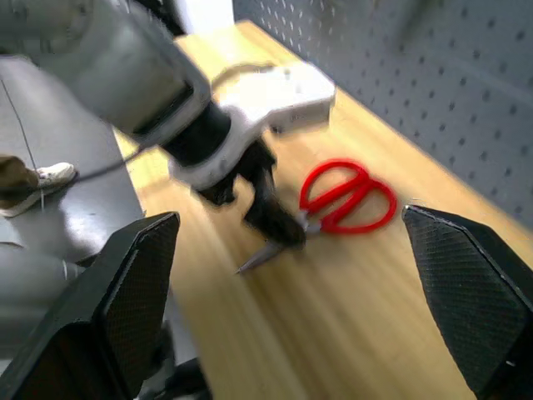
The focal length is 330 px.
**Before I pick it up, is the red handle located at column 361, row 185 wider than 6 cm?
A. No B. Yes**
B. Yes

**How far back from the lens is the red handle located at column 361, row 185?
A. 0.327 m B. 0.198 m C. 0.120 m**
A. 0.327 m

